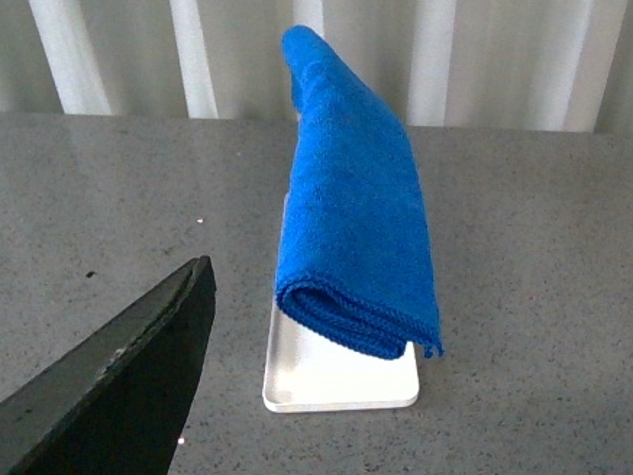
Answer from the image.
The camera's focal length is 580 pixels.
[request] Gripper needs to face the white tray located at (346, 388). What's the shift across and up/down (cm)? No need to be exact.
[reply] left 4cm, down 26cm
[request] How far does the TCP still need to travel forward to reach the level of the white tray located at (346, 388) (cm)? No need to be exact.
[reply] around 19cm
[request] my fingertips and the towel located at (357, 197): how far apart (cm)? No need to be exact.
[reply] around 22cm
